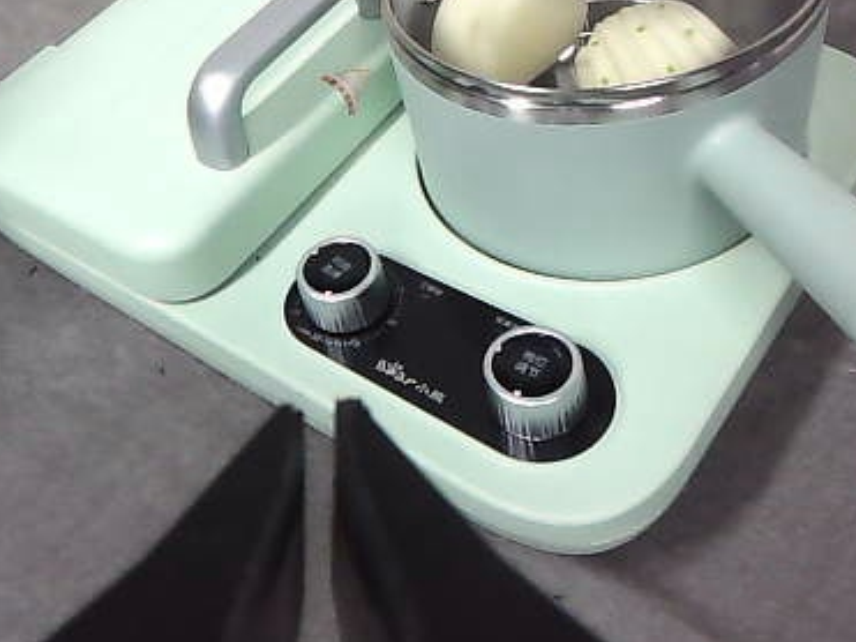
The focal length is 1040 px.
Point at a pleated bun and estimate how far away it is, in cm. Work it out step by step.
Location: (656, 47)
Edges: (573, 63), (714, 25)
Span in the image = √((714 − 573)² + (63 − 25)²) = 146 px
Physical span ≈ 5.2 cm
Distance from the camera = focal length × physical span / span in the image = 1040 × 5.2 / 146 = 37.0 cm
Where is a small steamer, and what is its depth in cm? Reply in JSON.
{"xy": [610, 135], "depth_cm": 33.8}
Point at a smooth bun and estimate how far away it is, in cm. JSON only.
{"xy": [508, 15], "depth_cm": 41.3}
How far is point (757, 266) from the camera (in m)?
0.375
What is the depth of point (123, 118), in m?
0.467
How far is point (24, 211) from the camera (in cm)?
46.3
